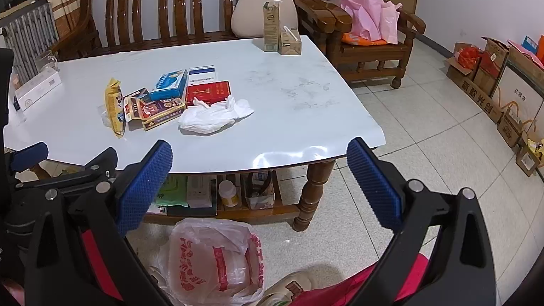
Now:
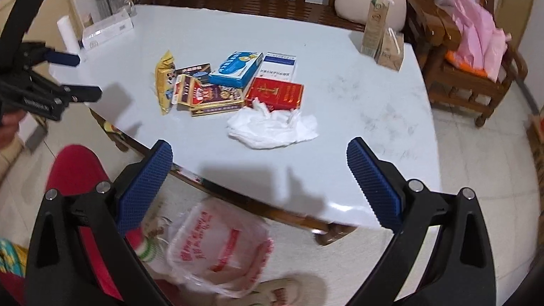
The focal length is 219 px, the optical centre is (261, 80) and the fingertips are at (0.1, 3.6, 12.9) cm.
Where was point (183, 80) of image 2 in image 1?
[130, 102]
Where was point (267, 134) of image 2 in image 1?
[214, 116]
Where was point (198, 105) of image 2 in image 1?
[149, 118]
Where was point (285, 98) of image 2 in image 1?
[217, 92]
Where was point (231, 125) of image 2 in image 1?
[182, 122]
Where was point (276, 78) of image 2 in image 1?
[204, 82]
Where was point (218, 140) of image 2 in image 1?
[175, 139]
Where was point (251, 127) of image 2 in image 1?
[199, 117]
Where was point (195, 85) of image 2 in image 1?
[141, 104]
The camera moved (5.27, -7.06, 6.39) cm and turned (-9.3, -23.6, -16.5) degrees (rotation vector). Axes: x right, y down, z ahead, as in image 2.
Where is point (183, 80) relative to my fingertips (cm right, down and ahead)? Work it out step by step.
In image 1: (130, 102)
Lens distortion: too large to triangulate
Depth ≈ 34.7 cm
Right of the camera ≈ -13.0 cm
Down from the camera ≈ 0.1 cm
From the fingertips = (right, down, depth) − fingertips = (-13.0, 0.1, 34.7) − (0.1, 3.6, 12.9) = (-13.1, -3.5, 21.8) cm
Between the fingers? no
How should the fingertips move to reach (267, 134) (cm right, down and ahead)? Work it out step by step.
In image 1: (214, 116)
Lens distortion: small
Corrected for the turn = (214, 116) rotated by (9.3, 23.6, 16.5) degrees = (301, 78)
Disparity in y = 78 − 134 = -56 px
Pixels from centre = 78 − 80 = -2 px
Depth = (focal length × move down − pixels from centre × move ahead) / disparity = (219 × (-7.06) − (-2) × 6.39) / (-56) = (-1546.14 − (-12.78)) / (-56) = -1533.36 / (-56) = 27.4 cm
Right of the camera = (x − centre x) × depth / focal length = (267 − 261) × 27.4 / 219 = 0.8 cm
Down from the camera = (y − centre y) × depth / focal length = (134 − 80) × 27.4 / 219 = 6.8 cm
From the fingertips = (right, down, depth) − fingertips = (0.8, 6.8, 27.4) − (0.1, 3.6, 12.9) = (0.7, 3.2, 14.5) cm
Between the fingers? no
